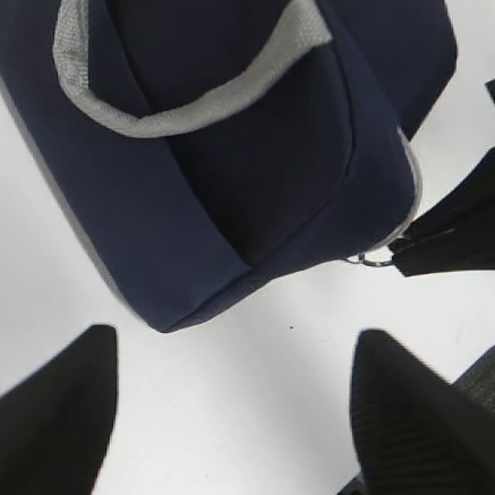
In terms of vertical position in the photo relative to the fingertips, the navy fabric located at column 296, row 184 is further up.
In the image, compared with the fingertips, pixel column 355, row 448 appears lower.
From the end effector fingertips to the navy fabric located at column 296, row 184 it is 12.1 cm.
